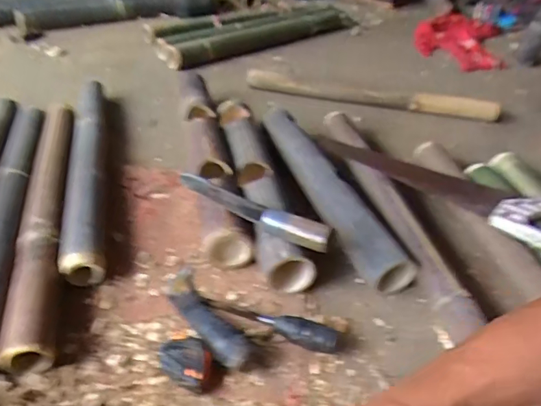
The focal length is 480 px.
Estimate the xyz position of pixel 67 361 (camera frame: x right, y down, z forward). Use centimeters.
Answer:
(-26.0, 20.3, 61.7)

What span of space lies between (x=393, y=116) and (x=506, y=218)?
0.423 meters

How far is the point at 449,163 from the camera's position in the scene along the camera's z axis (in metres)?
0.958

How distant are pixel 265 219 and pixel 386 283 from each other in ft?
0.669

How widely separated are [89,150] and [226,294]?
0.414 m

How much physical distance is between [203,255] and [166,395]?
23.0cm

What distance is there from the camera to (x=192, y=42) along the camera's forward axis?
1428 mm

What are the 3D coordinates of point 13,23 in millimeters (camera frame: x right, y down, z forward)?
(-818, -572, 1537)

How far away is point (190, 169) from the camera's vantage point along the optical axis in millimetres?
929

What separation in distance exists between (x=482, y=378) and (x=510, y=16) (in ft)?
4.446

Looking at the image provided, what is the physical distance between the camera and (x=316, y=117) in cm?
120.2

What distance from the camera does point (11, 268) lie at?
0.689m

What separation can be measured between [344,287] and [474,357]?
44.1 centimetres

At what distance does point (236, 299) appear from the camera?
0.714 meters

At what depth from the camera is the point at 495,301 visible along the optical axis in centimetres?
74.0

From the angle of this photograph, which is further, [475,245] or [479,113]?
[479,113]

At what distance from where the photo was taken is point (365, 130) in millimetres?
1099

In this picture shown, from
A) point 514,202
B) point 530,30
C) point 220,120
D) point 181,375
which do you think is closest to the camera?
point 181,375

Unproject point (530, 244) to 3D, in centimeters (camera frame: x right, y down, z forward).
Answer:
(40.1, 6.4, 74.5)

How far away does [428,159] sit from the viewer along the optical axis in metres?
0.942

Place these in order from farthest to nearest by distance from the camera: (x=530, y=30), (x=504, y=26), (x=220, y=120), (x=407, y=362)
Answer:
(x=504, y=26) → (x=530, y=30) → (x=220, y=120) → (x=407, y=362)
